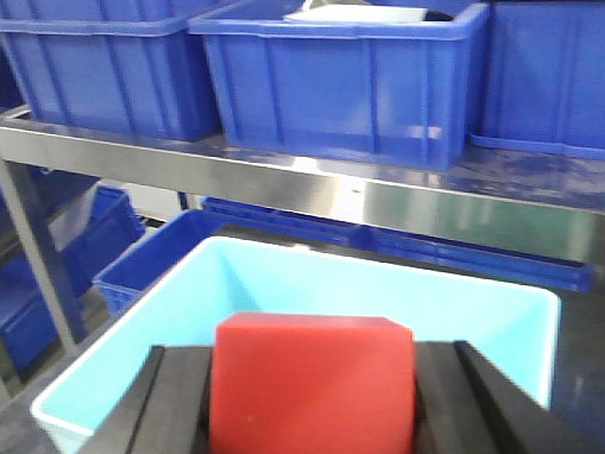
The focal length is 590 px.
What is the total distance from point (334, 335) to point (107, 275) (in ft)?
3.761

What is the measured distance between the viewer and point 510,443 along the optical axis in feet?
0.267

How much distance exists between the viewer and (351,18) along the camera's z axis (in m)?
0.670

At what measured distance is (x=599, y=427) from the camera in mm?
467

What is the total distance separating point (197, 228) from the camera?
4.557 ft

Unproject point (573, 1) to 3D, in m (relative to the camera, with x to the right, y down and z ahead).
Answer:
(0.295, -0.246, 0.641)

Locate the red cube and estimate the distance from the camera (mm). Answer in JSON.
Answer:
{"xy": [313, 396], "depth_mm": 99}

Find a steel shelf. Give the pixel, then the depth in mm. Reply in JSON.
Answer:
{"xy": [283, 183], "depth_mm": 720}

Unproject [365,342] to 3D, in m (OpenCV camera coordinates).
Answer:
(0.011, 0.020, 0.099)

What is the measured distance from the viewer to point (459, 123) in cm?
67.8

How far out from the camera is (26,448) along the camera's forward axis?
0.503 m

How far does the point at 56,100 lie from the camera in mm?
910

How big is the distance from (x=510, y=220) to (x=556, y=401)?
7.38 inches

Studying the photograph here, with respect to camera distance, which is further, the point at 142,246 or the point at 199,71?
the point at 142,246

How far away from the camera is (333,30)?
655 mm

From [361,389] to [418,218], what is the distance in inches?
22.33

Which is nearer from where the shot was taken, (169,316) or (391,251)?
(169,316)

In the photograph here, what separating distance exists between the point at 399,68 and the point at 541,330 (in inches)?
13.24
